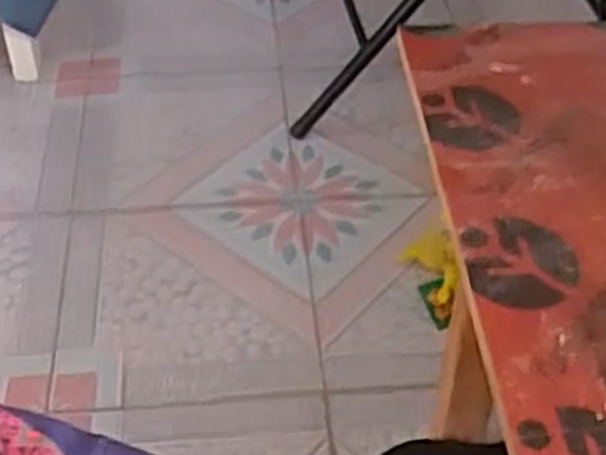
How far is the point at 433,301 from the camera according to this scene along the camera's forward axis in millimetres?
1144

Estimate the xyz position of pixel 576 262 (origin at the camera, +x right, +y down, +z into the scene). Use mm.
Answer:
(162, 20, 558)

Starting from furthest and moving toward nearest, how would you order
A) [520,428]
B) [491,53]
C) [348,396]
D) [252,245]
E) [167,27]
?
[167,27], [252,245], [348,396], [491,53], [520,428]

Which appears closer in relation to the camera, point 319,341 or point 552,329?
point 552,329

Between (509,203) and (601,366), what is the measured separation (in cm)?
13.2

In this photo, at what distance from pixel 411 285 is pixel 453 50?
496 millimetres

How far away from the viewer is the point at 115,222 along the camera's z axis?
1.249m

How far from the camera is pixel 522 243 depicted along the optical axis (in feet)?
1.856

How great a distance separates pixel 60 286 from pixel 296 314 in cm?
31.8

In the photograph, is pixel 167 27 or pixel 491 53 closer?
pixel 491 53

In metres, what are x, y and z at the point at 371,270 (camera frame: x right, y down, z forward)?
(0.088, 0.054, 1.207)

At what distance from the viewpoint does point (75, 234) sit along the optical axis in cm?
125.6

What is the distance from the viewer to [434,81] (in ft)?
2.270

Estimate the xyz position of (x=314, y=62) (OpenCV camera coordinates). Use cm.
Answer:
(1.9, -26.8, 150.5)

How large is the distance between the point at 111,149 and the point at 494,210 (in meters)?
0.844

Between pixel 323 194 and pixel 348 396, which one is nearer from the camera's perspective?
pixel 348 396

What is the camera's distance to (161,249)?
1232mm

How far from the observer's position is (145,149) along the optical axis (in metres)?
1.333

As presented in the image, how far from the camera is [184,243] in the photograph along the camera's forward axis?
123.5cm

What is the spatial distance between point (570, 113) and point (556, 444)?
275 mm

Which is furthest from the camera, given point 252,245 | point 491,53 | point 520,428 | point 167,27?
point 167,27

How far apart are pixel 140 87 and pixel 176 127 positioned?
0.384 ft

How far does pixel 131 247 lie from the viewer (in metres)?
1.233
